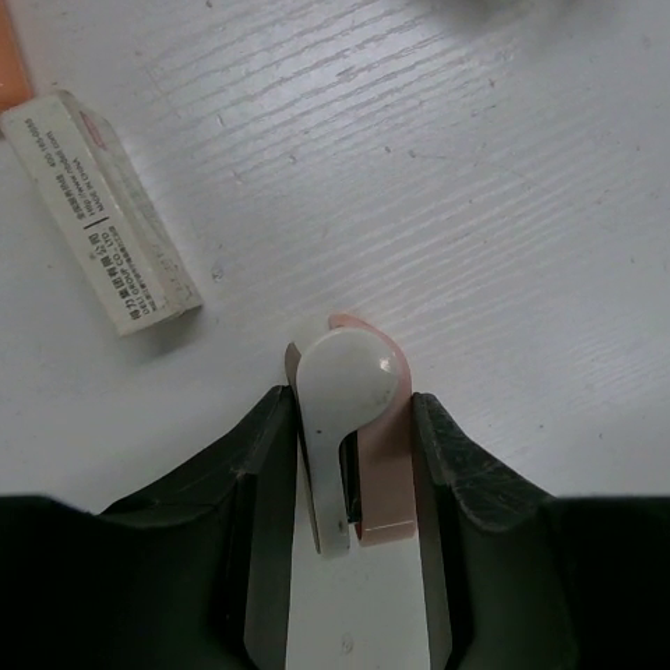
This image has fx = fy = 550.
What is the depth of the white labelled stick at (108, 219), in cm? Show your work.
True size ~ 5.4 cm
Opposite edges: (39, 98), (166, 319)
Apparent size = sqrt((166 - 39)**2 + (319 - 98)**2) = 255 px
Depth = focal length * true size / apparent size = 550 * 5.4 / 255 = 11.6 cm
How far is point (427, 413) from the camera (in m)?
0.123
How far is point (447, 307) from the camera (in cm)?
16.6
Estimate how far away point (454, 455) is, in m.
0.097
